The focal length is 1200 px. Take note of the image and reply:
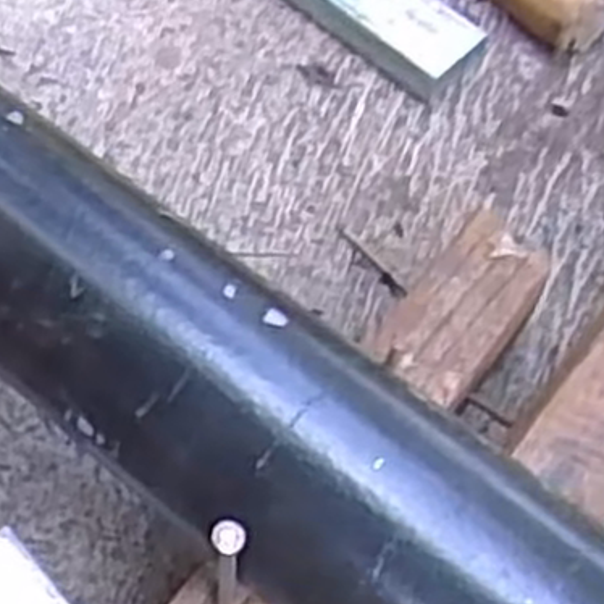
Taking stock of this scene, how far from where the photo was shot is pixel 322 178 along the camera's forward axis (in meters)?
0.510

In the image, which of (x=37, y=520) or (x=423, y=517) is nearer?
(x=423, y=517)

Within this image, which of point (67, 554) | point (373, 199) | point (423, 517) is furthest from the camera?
point (373, 199)

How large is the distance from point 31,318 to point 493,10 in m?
0.301

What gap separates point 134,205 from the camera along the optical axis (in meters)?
0.351

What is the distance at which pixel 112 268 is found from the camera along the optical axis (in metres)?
0.346

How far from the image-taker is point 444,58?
525 millimetres

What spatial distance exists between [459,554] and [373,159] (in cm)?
24.6

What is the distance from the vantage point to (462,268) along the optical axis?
16.78 inches

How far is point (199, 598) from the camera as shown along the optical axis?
0.366m

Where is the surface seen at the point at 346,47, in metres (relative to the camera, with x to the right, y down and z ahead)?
(0.019, -0.114, 0.536)

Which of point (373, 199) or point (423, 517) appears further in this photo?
point (373, 199)

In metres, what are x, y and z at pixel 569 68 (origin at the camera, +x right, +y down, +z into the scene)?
(0.115, -0.102, 0.537)

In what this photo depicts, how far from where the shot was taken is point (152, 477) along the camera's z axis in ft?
1.101

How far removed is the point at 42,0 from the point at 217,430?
11.88 inches

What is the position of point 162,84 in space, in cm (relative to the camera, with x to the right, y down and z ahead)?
(-6.2, -9.7, 52.7)

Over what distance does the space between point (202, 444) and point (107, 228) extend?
0.073 metres

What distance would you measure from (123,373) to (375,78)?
0.250 meters

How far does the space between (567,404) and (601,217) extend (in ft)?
0.428

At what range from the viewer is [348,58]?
21.06 inches

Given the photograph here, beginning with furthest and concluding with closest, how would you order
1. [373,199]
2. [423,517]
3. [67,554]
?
[373,199] > [67,554] > [423,517]

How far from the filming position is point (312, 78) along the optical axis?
53.3 cm
